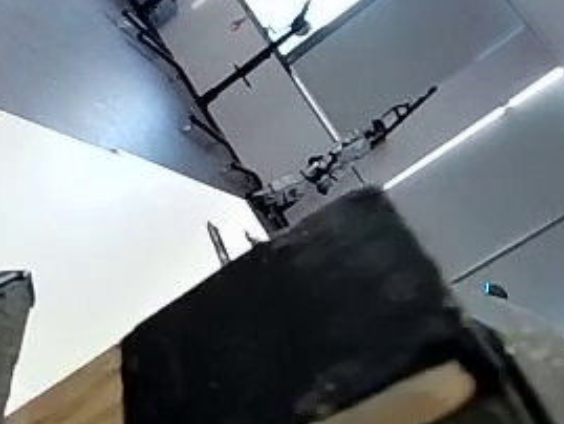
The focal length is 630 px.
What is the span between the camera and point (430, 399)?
0.07 metres

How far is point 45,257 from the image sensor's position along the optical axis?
1.918 ft

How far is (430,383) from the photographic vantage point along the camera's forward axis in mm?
65

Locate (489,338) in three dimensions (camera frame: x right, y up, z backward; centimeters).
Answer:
(2.1, -1.3, -6.5)

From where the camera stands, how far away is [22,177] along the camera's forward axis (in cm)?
63.9

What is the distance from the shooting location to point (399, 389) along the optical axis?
65mm

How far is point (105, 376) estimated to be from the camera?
93 mm

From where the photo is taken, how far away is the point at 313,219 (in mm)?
94

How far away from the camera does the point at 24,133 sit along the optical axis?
0.71 meters

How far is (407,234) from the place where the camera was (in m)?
0.08

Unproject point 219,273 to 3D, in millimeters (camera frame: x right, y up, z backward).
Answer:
(-10, -10, -97)
